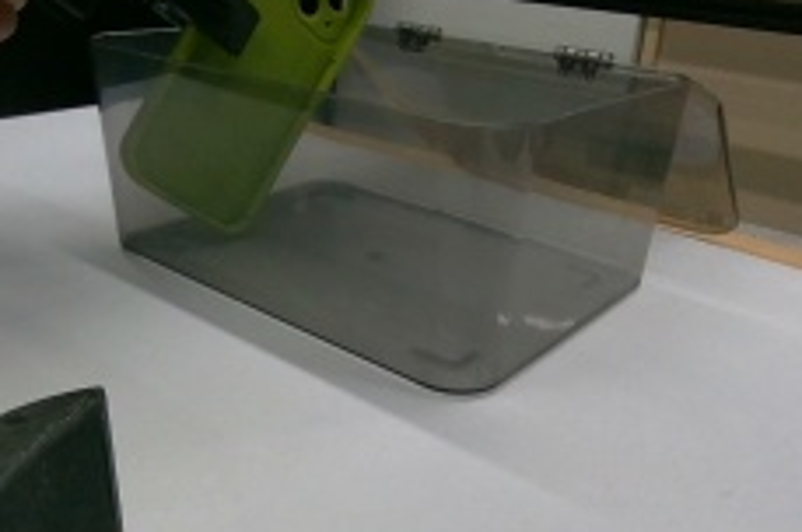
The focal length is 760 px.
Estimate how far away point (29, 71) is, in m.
0.916
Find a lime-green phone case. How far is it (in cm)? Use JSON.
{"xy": [211, 134], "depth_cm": 30.3}
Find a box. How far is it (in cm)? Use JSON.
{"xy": [492, 162], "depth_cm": 23.6}
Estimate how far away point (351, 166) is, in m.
0.262
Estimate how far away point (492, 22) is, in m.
1.568
